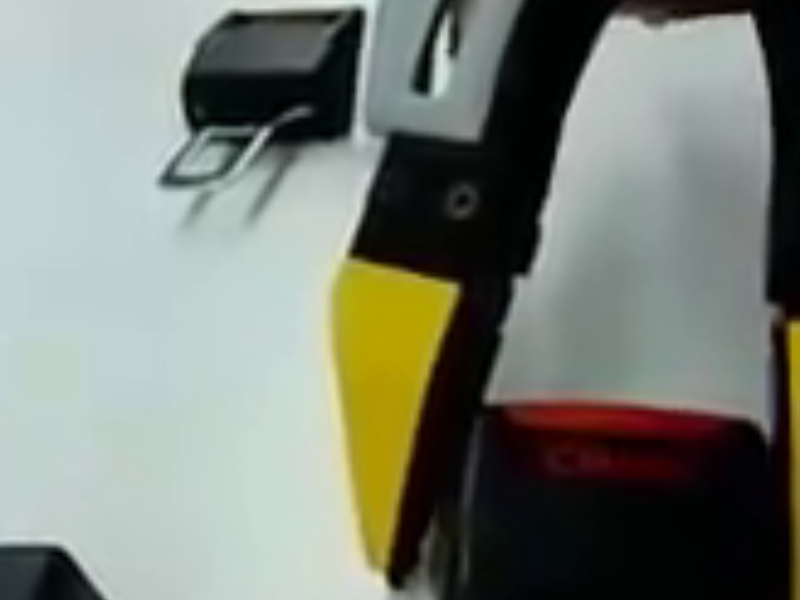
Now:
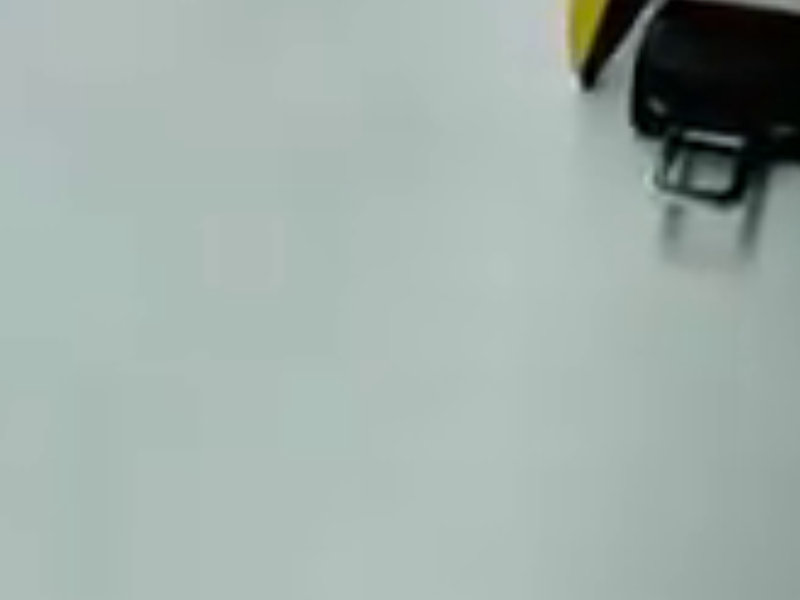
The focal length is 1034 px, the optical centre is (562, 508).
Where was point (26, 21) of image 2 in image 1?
out of view
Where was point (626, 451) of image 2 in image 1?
[99, 365]
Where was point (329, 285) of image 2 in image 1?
out of view
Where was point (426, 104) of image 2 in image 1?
[44, 119]
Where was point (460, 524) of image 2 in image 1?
out of view
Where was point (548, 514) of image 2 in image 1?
[25, 420]
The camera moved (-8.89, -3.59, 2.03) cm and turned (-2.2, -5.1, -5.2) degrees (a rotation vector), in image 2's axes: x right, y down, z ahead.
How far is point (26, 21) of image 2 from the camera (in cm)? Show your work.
In image 1: out of view, so can't triangulate
Depth ≈ 33.3 cm
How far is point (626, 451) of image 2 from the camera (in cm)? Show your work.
In image 1: (99, 365)
Lens distortion: too large to triangulate
Depth ≈ 19.0 cm
